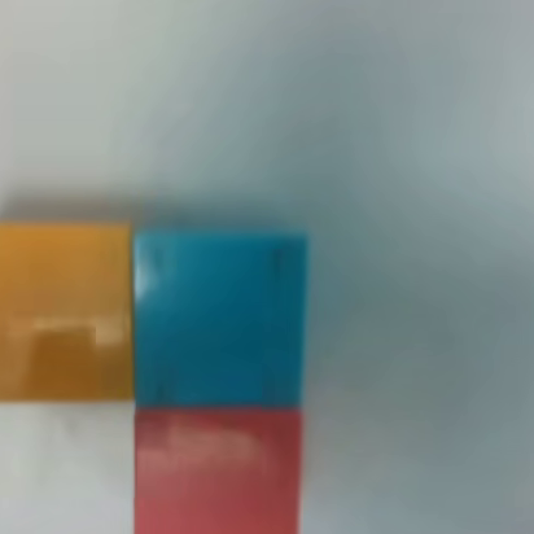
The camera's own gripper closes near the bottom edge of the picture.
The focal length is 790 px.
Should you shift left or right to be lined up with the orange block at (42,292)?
The answer is left.
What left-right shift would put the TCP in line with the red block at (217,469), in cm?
That's 1.2 centimeters left.
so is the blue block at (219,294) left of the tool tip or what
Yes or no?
yes
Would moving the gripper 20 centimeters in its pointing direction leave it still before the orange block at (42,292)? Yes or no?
no
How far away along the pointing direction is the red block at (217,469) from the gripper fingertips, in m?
0.062 meters along the approach axis.
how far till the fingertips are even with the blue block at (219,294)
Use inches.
Around 2.9 inches to go.
